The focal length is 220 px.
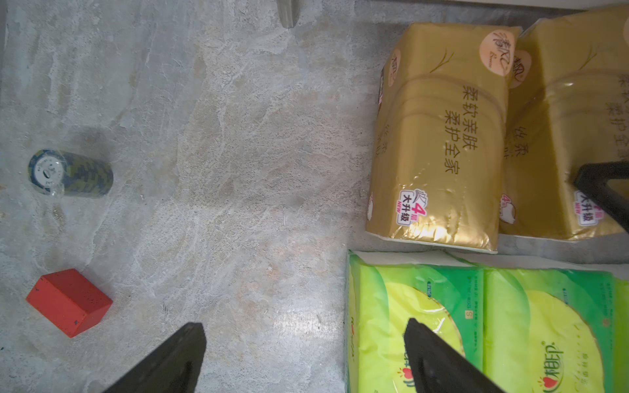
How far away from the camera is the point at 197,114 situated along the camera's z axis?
0.23 meters

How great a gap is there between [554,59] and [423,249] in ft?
0.56

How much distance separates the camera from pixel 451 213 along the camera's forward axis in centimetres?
15.9

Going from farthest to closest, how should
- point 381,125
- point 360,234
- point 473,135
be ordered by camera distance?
point 360,234
point 381,125
point 473,135

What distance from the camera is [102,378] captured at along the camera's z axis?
9.16 inches

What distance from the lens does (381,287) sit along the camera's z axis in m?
0.17

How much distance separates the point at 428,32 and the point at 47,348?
0.46m

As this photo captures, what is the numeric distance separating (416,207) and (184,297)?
0.24 m

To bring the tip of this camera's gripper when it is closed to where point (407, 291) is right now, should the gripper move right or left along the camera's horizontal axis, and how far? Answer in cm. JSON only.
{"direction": "right", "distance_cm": 7.4}

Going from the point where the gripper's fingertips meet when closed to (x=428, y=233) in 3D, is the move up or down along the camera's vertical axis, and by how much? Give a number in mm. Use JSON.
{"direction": "up", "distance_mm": 30}

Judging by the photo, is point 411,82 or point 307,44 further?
point 307,44

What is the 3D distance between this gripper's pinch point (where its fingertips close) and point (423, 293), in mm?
110

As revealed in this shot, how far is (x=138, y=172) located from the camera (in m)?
0.23

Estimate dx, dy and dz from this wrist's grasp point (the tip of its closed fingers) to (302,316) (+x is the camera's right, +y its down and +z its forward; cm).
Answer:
(-0.5, 5.9, 13.4)

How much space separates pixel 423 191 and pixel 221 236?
0.19m

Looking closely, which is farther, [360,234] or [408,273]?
[360,234]

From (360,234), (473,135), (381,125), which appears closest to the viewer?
(473,135)

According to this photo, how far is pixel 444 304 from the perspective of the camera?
162 mm

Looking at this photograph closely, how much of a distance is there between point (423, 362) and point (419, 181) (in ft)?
0.37

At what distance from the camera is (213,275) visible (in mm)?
231

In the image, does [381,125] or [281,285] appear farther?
[281,285]

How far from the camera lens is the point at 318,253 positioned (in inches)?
9.02

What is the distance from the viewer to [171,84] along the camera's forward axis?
234 mm

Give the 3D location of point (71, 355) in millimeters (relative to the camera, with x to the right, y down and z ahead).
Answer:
(-251, 151, 234)

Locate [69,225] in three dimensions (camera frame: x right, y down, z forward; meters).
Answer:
(-0.255, 0.022, 0.236)

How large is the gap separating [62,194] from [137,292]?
11.0cm

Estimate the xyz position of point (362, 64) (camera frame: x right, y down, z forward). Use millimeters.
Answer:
(57, -136, 230)
